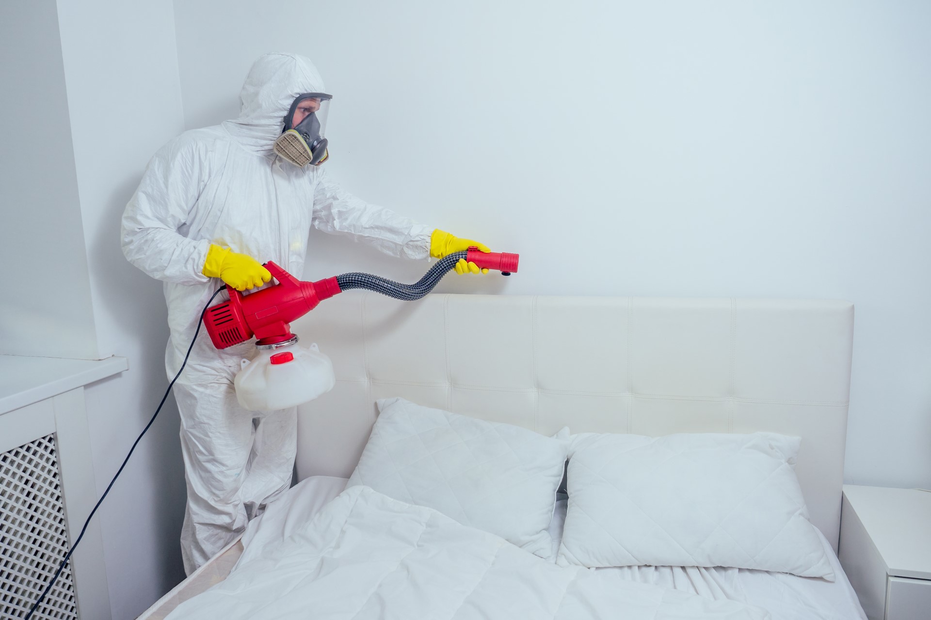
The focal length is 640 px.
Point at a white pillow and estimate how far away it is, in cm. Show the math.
Location: (690, 503)
Edge pixels: (569, 493), (807, 512)
Size in the image = √((807 − 569)² + (512 − 493)²) = 239 px
True size ≈ 62.9 cm
Depth = focal length × true size ÷ size in the image = 640 × 62.9 ÷ 239 = 168.4 cm
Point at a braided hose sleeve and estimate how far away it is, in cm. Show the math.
Location: (397, 286)
Edge pixels: (340, 289), (465, 255)
Size in the image = √((465 − 340)² + (289 − 255)²) = 130 px
True size ≈ 39.1 cm
Depth = focal length × true size ÷ size in the image = 640 × 39.1 ÷ 130 = 192.5 cm
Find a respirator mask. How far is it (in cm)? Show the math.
Location: (305, 130)
Edge pixels: (296, 165), (314, 93)
Size in the image = √((314 − 296)² + (165 − 93)²) = 74 px
True size ≈ 21.8 cm
Depth = focal length × true size ÷ size in the image = 640 × 21.8 ÷ 74 = 188.5 cm
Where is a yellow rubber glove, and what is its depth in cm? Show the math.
Location: (234, 269)
Edge pixels: (207, 258), (268, 280)
Size in the image = √((268 − 207)² + (280 − 258)²) = 65 px
True size ≈ 17.8 cm
Depth = focal length × true size ÷ size in the image = 640 × 17.8 ÷ 65 = 175.3 cm
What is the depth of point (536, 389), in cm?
199.9
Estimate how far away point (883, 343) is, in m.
1.867
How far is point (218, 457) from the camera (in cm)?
194.2
